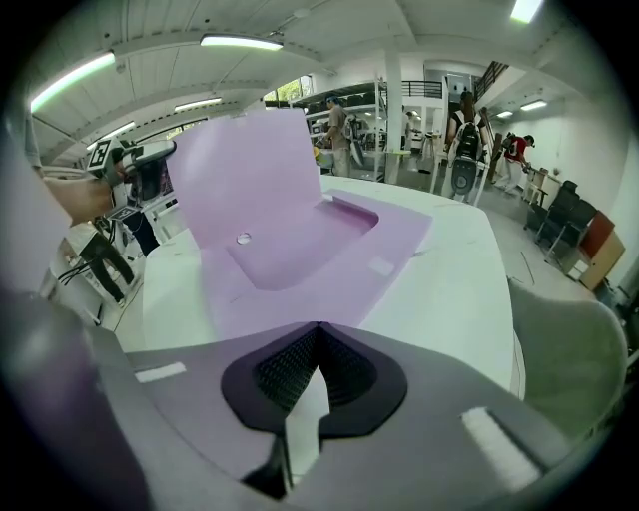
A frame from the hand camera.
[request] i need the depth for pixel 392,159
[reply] Around 8.1 feet.
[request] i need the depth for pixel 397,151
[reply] Around 7.0 feet.
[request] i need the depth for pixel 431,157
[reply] Around 10.6 feet.
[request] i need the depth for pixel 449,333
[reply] Around 0.4 feet.
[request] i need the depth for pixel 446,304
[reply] Around 0.5 feet.
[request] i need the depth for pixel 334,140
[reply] Around 6.8 feet.
